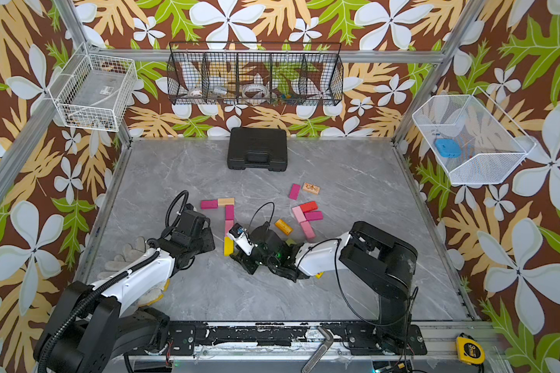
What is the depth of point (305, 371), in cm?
70.6
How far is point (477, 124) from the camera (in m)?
0.823
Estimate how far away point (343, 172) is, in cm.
112.1
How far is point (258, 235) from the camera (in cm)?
73.8
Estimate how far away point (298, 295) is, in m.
0.834
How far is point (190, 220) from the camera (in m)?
0.691
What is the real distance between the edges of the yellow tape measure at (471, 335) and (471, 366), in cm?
7.3
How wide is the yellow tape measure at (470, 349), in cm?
6.6
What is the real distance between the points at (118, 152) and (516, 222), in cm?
134.2
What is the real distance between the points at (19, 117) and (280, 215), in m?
0.788
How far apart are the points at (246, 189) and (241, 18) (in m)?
0.577
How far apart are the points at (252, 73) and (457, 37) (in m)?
0.654
